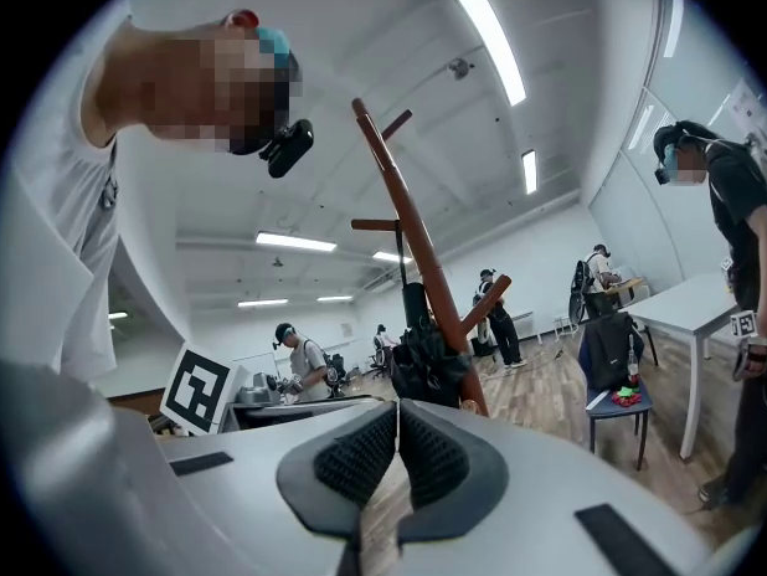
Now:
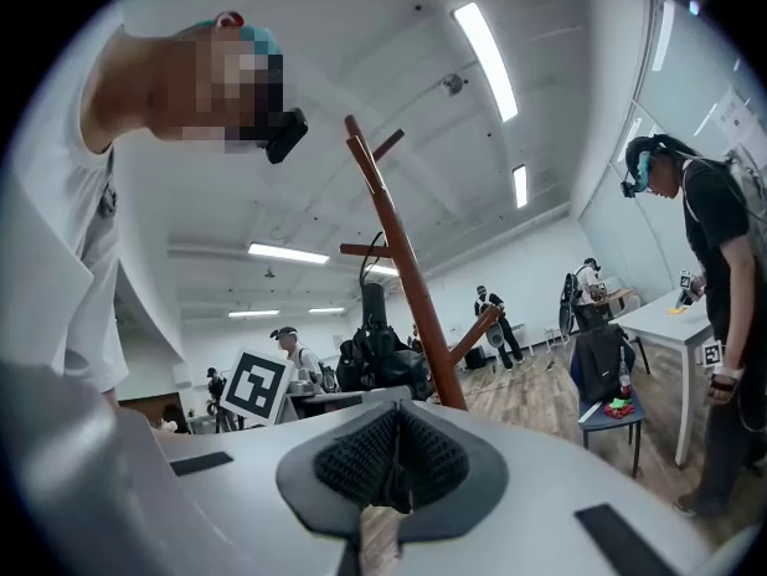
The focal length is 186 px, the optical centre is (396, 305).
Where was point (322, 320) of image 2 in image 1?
[330, 309]
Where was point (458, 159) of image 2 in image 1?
[466, 144]
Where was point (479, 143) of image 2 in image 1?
[487, 128]
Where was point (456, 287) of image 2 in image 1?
[464, 274]
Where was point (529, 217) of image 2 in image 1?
[538, 204]
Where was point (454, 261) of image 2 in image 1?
[463, 248]
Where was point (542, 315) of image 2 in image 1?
[551, 304]
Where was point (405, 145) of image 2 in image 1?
[410, 131]
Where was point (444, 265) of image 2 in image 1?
[452, 252]
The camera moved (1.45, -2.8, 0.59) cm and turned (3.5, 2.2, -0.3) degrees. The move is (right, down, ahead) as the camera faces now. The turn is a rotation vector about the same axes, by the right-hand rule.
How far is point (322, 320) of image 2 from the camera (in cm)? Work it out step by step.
Match in image 1: (330, 309)
Lens distortion: small
Corrected for the turn = (330, 309) rotated by (-3.5, -2.2, 0.3) degrees = (322, 320)
Disparity in x = 322 - 322 = 0 px, too small to triangulate
Estimated depth ≈ 617.2 cm
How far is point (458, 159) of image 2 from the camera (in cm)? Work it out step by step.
Match in image 1: (466, 144)
Lens distortion: too large to triangulate
Estimated depth ≈ 287.1 cm
